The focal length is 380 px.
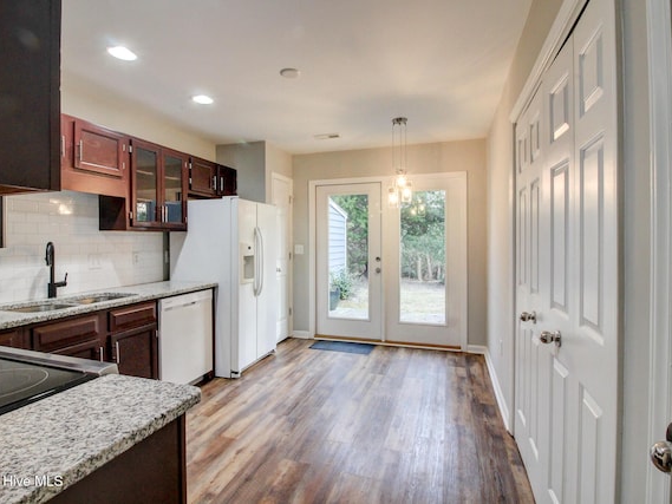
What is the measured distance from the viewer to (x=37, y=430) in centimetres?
77

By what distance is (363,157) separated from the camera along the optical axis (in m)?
4.76

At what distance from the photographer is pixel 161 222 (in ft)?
11.2

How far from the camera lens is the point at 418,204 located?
4594 millimetres

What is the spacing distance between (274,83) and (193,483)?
8.70 ft

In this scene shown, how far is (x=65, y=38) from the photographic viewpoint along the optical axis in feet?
7.14

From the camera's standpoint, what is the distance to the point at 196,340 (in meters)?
3.41

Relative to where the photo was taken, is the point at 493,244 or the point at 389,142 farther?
the point at 389,142

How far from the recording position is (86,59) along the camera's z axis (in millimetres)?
2439

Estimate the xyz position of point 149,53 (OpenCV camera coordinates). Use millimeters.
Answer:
(-1170, -1243, 2378)

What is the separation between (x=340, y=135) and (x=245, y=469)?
3.28 metres

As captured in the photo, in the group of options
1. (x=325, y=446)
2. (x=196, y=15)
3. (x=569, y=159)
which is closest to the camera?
(x=569, y=159)

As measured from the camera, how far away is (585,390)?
1.23 metres

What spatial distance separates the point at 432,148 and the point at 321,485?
3727mm

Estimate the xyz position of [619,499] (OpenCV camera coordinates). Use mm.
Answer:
(726, 636, 982)

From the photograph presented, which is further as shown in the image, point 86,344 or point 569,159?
point 86,344

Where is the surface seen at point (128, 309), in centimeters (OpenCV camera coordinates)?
(-151, 42, 275)

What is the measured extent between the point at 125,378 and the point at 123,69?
7.81 feet

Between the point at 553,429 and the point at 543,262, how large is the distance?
0.71 meters

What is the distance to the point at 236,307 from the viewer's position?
11.8ft

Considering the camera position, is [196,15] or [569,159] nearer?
[569,159]

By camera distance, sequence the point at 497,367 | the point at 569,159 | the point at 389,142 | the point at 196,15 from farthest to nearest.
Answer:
the point at 389,142
the point at 497,367
the point at 196,15
the point at 569,159

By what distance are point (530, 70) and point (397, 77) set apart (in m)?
1.02
